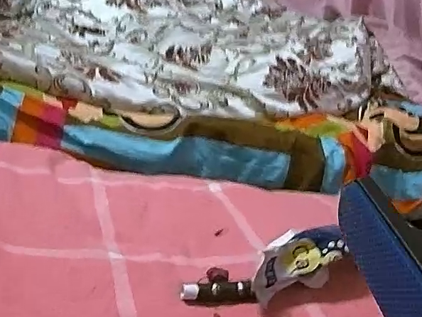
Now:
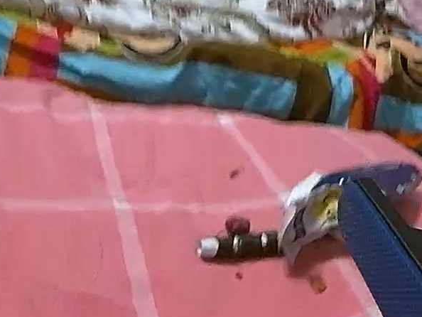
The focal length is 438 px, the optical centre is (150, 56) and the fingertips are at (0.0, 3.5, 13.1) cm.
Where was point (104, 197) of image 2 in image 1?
[100, 248]
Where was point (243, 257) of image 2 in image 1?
[221, 301]
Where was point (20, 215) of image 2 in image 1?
[23, 258]
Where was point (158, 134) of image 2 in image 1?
[151, 198]
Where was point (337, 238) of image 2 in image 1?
[307, 285]
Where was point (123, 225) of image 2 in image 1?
[117, 272]
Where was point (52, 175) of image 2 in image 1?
[53, 228]
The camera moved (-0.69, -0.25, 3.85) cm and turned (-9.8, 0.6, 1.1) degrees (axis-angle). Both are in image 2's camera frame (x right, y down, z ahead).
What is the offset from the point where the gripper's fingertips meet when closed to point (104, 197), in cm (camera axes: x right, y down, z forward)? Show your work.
Same point in image 1: (100, 248)
Lens distortion: too large to triangulate
Estimated depth: about 23.8 cm
Right of the camera: about -2.6 cm
Down from the camera: about 8.0 cm
Offset = (right, down, depth) - fingertips = (-2.6, 8.0, 23.8) - (0.0, 3.5, 13.1) = (-2.6, 4.5, 10.7) cm
If I closed now, would that point be between the fingertips? no
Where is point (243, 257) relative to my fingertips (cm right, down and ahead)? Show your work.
Same point in image 1: (221, 301)
Lens distortion: too large to triangulate
Estimated depth: about 20.2 cm
Right of the camera: about 4.7 cm
Down from the camera: about 10.2 cm
Offset = (right, down, depth) - fingertips = (4.7, 10.2, 20.2) - (0.0, 3.5, 13.1) = (4.7, 6.7, 7.1) cm
If I closed now, would that point be between the fingertips? no
